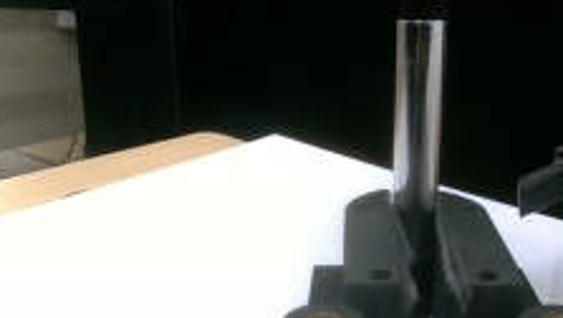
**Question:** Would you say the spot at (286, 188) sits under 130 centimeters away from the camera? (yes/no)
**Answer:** Yes

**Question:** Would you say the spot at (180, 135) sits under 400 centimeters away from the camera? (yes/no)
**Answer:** Yes

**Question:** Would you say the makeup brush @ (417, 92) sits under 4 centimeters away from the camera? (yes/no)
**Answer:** No

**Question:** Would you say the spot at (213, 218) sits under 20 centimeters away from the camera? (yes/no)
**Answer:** No

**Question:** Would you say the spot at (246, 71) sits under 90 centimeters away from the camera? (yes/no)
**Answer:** No

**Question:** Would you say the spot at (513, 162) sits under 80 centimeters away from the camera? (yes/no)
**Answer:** No

